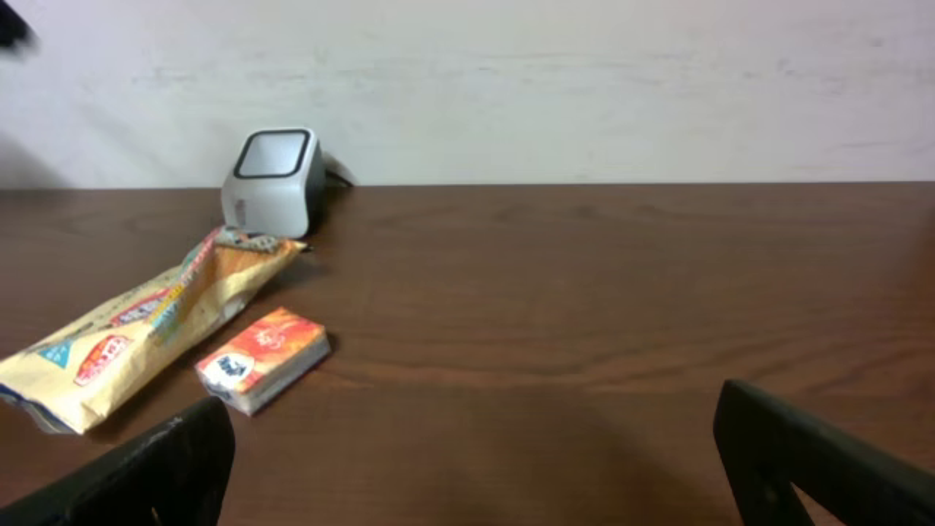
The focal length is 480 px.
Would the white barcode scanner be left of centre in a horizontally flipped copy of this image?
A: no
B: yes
A

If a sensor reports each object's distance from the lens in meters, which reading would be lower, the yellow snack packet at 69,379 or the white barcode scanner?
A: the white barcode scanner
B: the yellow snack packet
B

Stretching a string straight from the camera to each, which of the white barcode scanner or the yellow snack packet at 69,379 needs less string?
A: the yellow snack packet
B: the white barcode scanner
A

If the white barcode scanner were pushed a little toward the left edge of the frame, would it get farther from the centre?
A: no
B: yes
B

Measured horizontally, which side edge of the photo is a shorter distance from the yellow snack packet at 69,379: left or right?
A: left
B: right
A

